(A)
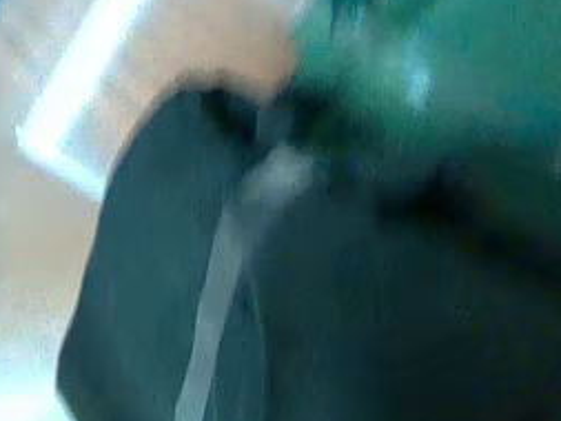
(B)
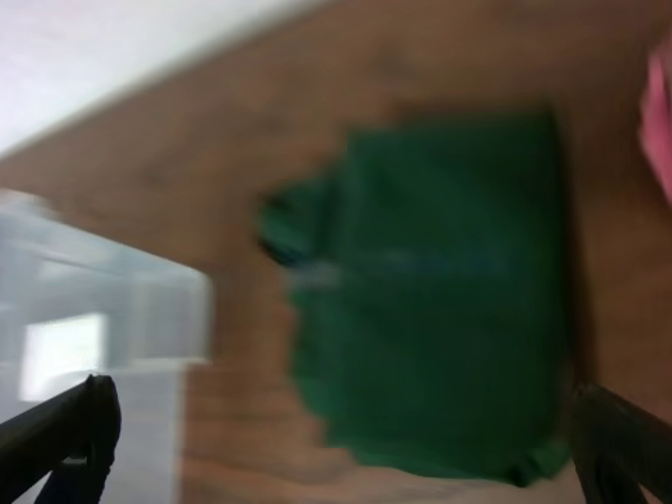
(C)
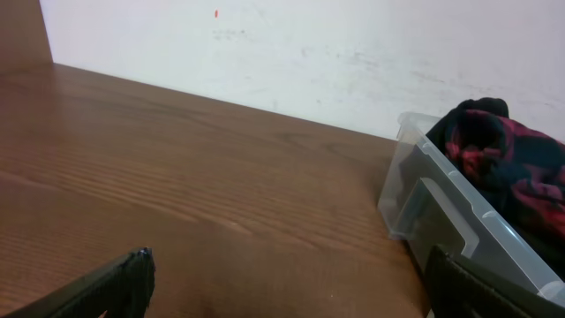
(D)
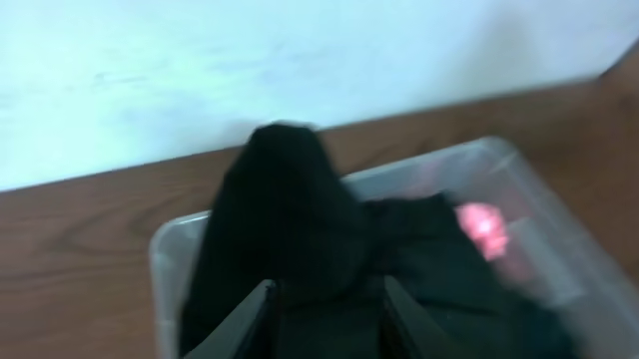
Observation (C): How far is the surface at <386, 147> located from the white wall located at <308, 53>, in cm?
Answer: The white wall located at <308, 53> lies at a distance from the surface at <386, 147> of about 24.4cm.
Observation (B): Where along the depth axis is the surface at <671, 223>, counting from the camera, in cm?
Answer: From the lens, the surface at <671, 223> is about 18.5cm away.
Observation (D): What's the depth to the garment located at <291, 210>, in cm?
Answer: The depth of the garment located at <291, 210> is 28.1cm.
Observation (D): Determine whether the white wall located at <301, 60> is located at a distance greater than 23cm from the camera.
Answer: yes
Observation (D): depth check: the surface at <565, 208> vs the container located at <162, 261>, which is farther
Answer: Out of the surface at <565, 208> and the container located at <162, 261>, the one further from the camera is the surface at <565, 208>.
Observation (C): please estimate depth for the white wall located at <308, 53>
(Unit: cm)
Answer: In camera coordinates, the white wall located at <308, 53> has a depth of 55.4cm.
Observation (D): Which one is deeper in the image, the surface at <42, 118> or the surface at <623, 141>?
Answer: For the surface at <623, 141> versus the surface at <42, 118>, the deeper object is the surface at <623, 141>.
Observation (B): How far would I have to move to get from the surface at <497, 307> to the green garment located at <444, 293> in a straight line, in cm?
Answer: From the surface at <497, 307> to the green garment located at <444, 293> it is 2.7cm.
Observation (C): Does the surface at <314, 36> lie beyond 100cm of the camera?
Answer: no
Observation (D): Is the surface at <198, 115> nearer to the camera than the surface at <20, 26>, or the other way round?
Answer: When the surface at <20, 26> and the surface at <198, 115> are compared by distance to the camera, the closer is the surface at <20, 26>.
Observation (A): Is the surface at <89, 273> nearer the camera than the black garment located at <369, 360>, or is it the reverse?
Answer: Between the surface at <89, 273> and the black garment located at <369, 360>, the one that comes first in depth is the black garment located at <369, 360>.
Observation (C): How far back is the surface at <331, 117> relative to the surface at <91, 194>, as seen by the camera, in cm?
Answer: Seen from the camera, the surface at <331, 117> lies further off than the surface at <91, 194> by about 29.3cm.
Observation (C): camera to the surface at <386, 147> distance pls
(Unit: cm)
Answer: The surface at <386, 147> has a depth from the camera of 58.3cm.
